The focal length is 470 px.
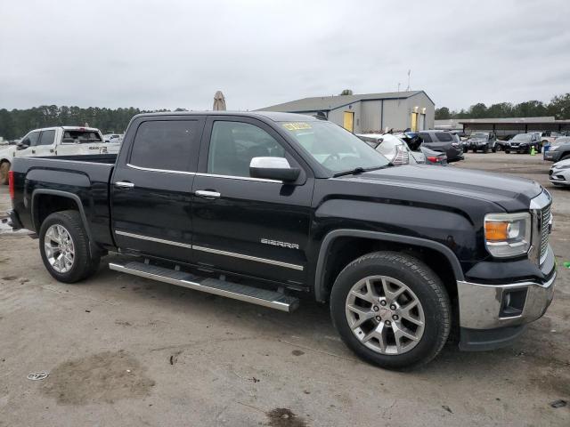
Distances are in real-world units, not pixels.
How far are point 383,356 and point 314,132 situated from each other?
2.02 metres

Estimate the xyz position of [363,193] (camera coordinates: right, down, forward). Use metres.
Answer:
(0.56, -0.14, 3.38)

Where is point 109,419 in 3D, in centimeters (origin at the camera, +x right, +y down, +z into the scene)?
(-105, 123, 283)

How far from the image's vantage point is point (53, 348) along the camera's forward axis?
373 centimetres

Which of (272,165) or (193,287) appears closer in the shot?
(272,165)

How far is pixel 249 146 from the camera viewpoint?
4035mm

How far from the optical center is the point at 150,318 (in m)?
4.31

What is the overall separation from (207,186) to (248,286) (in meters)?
0.93

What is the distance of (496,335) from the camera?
3113 mm

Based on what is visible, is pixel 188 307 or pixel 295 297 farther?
pixel 188 307

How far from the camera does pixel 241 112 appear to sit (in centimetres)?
413

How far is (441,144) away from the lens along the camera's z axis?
24.0 meters

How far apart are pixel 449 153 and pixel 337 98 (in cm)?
3350

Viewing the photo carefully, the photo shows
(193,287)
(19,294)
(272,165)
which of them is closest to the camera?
(272,165)

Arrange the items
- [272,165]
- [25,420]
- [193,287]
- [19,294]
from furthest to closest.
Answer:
[19,294] > [193,287] > [272,165] > [25,420]

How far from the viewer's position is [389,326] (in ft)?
11.0

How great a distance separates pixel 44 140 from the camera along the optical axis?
47.0 ft

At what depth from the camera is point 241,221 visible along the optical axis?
3.85 metres

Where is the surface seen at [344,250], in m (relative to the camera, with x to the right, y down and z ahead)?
(0.46, 0.29, 3.66)

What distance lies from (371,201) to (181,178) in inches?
70.7

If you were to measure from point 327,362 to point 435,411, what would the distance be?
2.84 ft

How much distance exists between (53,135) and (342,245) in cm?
1306
